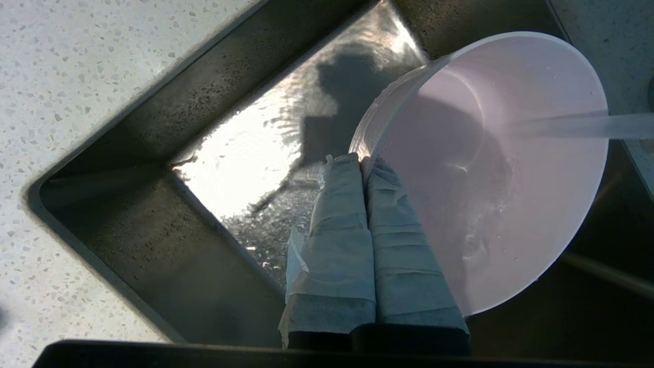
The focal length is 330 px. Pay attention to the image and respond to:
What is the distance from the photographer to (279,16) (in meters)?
0.282

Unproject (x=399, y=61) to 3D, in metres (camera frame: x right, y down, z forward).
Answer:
(0.101, -0.174, 0.462)

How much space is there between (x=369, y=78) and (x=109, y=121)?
0.333 meters

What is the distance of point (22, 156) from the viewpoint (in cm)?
22.2

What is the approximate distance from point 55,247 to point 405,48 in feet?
1.460

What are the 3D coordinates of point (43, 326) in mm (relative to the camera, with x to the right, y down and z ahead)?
(-208, 104, 239)

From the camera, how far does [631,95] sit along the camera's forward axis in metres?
0.278

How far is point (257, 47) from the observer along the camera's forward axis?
314mm

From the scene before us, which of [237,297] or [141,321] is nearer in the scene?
[141,321]

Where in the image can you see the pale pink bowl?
[511, 179]

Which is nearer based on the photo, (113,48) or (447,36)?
(113,48)

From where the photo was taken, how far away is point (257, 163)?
1.506ft

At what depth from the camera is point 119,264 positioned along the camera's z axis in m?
0.268

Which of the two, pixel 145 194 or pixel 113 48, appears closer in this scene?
pixel 113 48

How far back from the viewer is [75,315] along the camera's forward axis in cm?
24.1

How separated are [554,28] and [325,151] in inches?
11.39

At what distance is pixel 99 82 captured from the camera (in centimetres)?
22.1

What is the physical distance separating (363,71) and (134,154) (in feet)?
0.998
